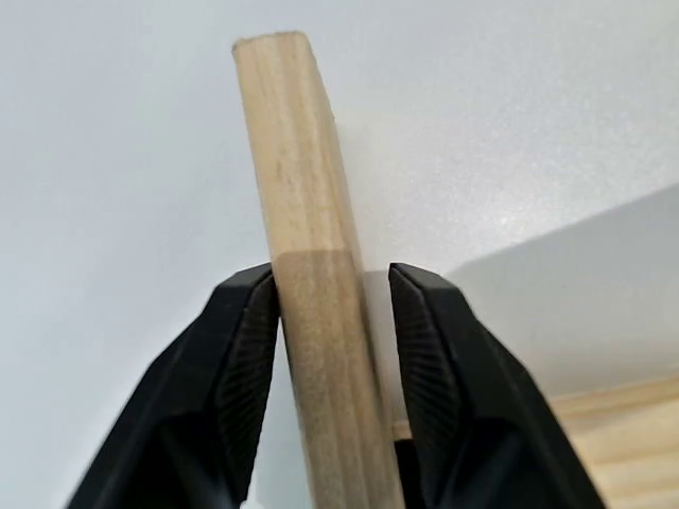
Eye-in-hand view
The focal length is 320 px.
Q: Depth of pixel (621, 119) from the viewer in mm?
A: 102 mm
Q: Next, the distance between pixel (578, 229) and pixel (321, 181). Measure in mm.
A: 84 mm
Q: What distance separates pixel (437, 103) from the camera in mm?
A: 117 mm
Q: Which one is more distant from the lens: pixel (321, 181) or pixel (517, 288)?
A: pixel (517, 288)
